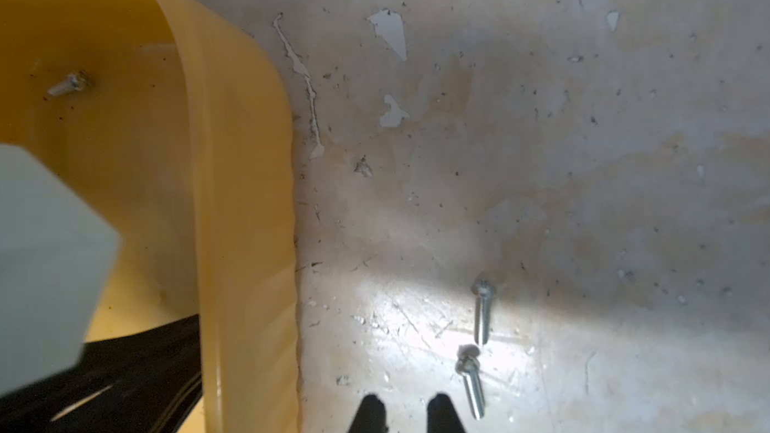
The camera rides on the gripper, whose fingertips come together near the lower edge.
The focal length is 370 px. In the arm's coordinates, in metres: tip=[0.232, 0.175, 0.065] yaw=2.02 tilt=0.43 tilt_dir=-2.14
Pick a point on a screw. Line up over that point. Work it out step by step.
Screw: at (483, 290)
Going straight down, the gripper lands at: (420, 326)
Offset right in the image: about 0.025 m
Offset up in the image: about 0.017 m
Image right, in the arm's axes = (cos(yaw), sin(yaw)) = (cos(2.02), sin(2.02)) = (-0.434, 0.901)
Image up, in the arm's axes = (-sin(yaw), cos(yaw)) = (-0.901, -0.434)
Move = offset right * image right + offset up * image up = 0.025 * (-0.434, 0.901) + 0.017 * (-0.901, -0.434) = (-0.026, 0.015) m
Target = tip + move = (0.232, 0.175) + (-0.026, 0.015) = (0.206, 0.190) m
Length of the move = sqrt((-0.026)^2 + 0.015^2) = 0.030 m
Lined up to begin with (within 0.02 m)? 0.030 >= 0.02, so no
